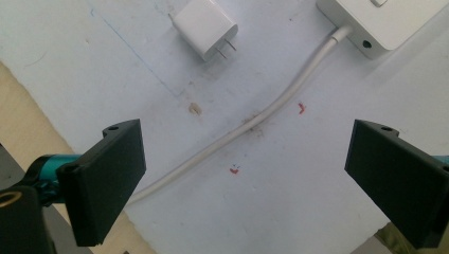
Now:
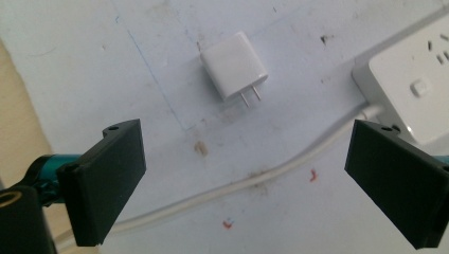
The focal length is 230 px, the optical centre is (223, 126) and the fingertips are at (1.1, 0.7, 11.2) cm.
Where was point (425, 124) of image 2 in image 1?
[391, 29]
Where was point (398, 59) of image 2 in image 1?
out of view
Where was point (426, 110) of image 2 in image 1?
[389, 16]
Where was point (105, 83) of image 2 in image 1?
[96, 72]
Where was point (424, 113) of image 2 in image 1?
[388, 21]
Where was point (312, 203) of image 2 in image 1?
[306, 133]
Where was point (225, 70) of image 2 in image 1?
[197, 30]
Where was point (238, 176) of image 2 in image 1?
[234, 125]
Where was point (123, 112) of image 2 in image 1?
[118, 94]
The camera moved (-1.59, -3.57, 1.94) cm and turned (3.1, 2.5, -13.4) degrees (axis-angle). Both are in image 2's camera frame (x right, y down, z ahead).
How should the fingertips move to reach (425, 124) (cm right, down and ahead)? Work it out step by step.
In image 1: (391, 29)
Lens distortion: small
Without the rotation = (391, 29) rotated by (-3.1, -2.5, 13.4) degrees = (389, 84)
Disparity in y = 84 - 124 = -40 px
Pixels from centre = 84 - 126 = -42 px
Depth = (focal length * move down - pixels from centre * move ahead) / disparity = (230 * (-3.57) - (-42) * 1.94) / (-40) = (-821.1 - (-81.48)) / (-40) = -739.62 / (-40) = 18.5 cm
Right of the camera: about 16.4 cm
Down from the camera: about -0.2 cm
Offset = (right, down, depth) - fingertips = (16.4, -0.2, 18.5) - (1.1, 0.7, 11.2) = (15.3, -0.9, 7.3) cm
Between the fingers? no
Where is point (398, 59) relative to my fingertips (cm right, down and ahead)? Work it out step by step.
In image 1: out of view, so can't triangulate
Estimated depth: about 19.4 cm
Right of the camera: about 15.0 cm
Down from the camera: about -5.7 cm
Offset = (right, down, depth) - fingertips = (15.0, -5.7, 19.4) - (1.1, 0.7, 11.2) = (13.9, -6.4, 8.2) cm
Between the fingers? no
